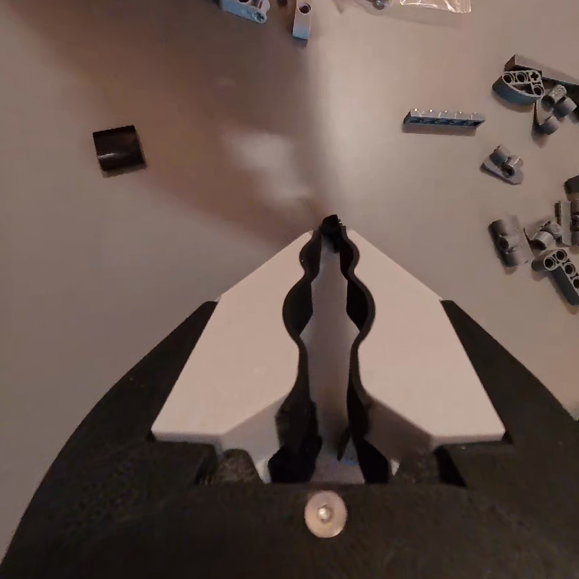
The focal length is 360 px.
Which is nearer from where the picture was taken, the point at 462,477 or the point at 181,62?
the point at 462,477

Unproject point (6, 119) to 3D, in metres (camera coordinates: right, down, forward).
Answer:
(-0.112, -0.069, 0.153)

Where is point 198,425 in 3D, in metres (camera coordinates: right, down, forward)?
(-0.016, 0.024, 0.069)

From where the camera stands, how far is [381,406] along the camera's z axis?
0.225 ft

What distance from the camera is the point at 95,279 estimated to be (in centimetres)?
15.2

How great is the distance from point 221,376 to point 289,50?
0.16 meters

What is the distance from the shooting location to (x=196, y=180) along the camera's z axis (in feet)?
0.52

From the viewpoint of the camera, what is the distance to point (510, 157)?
16.5 cm

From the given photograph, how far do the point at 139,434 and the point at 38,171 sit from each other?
134 mm

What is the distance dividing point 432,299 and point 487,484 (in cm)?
4.7

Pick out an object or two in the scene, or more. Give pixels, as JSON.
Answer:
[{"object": "tiny black peg", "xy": [332, 226]}]

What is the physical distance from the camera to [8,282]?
14.9 centimetres

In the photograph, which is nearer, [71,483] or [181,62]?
[71,483]

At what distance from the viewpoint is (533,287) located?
0.17 meters

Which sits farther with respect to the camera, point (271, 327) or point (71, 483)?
point (271, 327)

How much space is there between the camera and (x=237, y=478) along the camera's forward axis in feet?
0.20

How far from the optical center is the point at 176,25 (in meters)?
0.16

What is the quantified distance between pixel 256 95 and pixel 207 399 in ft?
0.47
